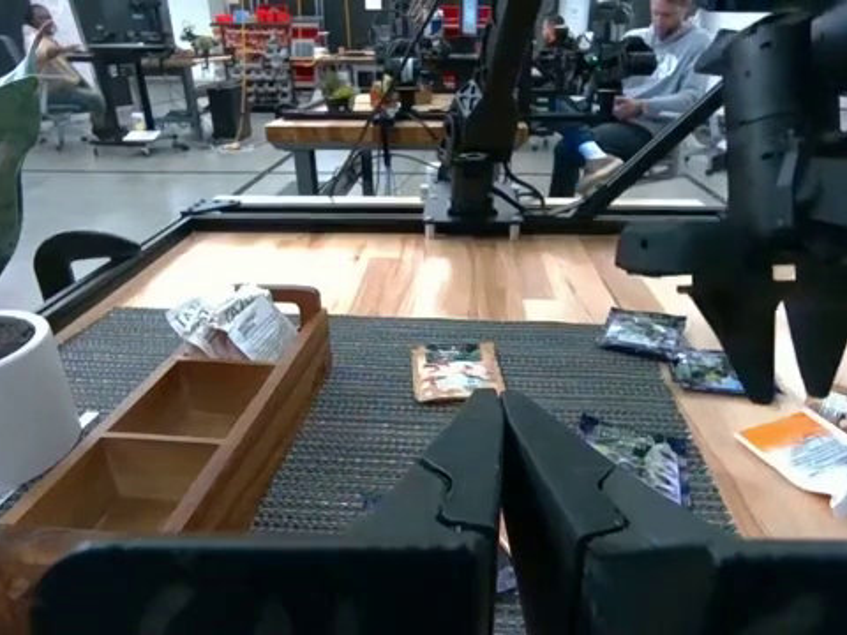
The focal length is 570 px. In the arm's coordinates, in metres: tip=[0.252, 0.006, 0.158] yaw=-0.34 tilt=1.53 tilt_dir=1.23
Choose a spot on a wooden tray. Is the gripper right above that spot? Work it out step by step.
Wooden tray: at (172, 468)
Where the gripper would land: below the image
Gap right in the image ~ -0.168 m
Gap up in the image ~ 0.159 m
Image right, in the arm's axes = (cos(yaw), sin(yaw)) = (cos(-0.34), sin(-0.34)) = (0.943, -0.333)
Image up, in the arm's axes = (-sin(yaw), cos(yaw)) = (0.333, 0.943)
Move = gap right * image right + gap up * image up = -0.168 * (0.943, -0.333) + 0.159 * (0.333, 0.943) = (-0.105, 0.206) m
New position = tip + move = (0.252, 0.006) + (-0.105, 0.206) = (0.147, 0.212) m
Length of the move = sqrt((-0.105)**2 + 0.206**2) = 0.231 m
Lined up (within 0.02 m)? 0.231 >= 0.02, so no
